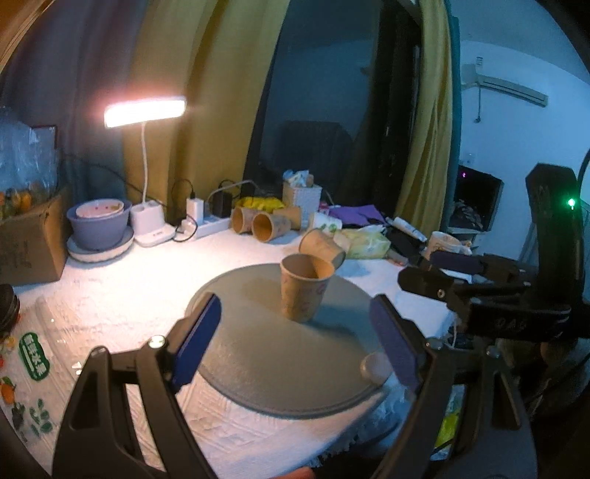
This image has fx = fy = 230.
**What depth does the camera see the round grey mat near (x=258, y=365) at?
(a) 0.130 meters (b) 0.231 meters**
b

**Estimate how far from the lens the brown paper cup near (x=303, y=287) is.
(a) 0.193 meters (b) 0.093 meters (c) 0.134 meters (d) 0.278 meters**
d

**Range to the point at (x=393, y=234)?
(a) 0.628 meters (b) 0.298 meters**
a

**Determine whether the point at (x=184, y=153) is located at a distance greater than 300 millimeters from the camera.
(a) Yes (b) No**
a

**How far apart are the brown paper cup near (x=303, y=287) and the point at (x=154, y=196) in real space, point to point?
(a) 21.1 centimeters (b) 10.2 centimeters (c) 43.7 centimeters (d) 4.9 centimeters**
c

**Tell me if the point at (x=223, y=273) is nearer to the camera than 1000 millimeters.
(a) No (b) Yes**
b

